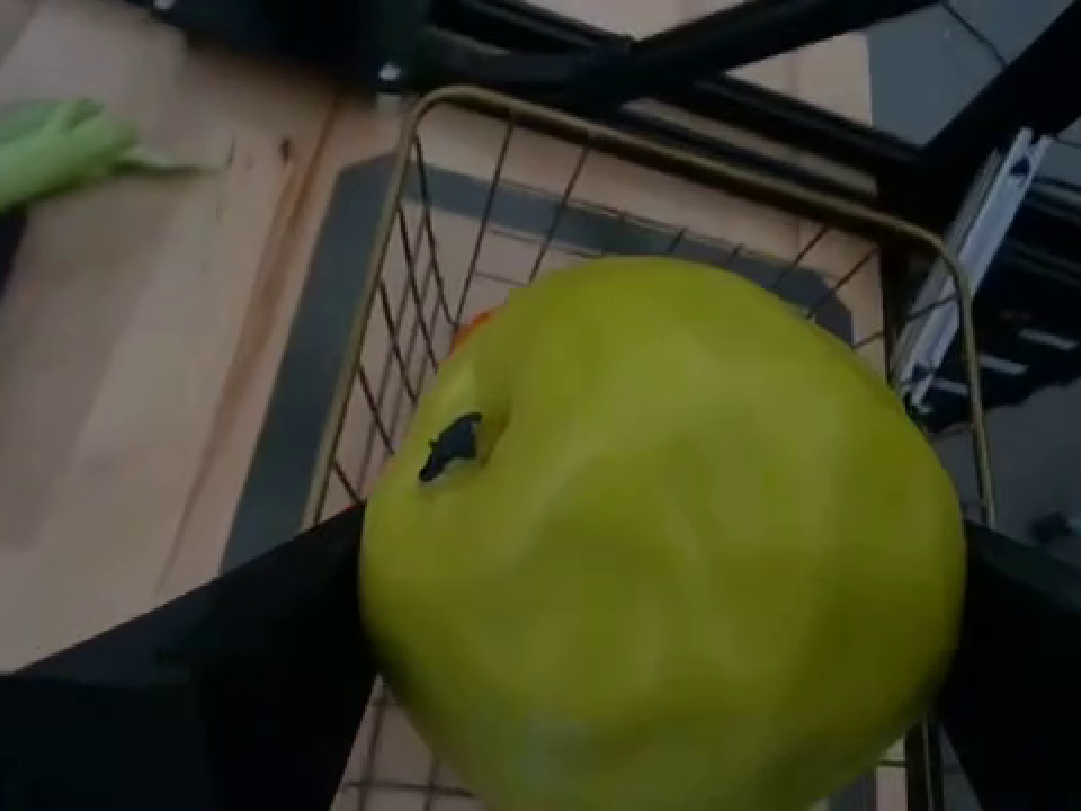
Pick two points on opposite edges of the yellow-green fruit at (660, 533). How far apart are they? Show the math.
Actual size ≈ 7.0 cm
Endpoints: (363, 533), (962, 533)
Size in the image = 962 - 363 = 599 px
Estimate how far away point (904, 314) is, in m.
0.439
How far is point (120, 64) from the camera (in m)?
0.350
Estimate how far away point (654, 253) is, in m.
0.406
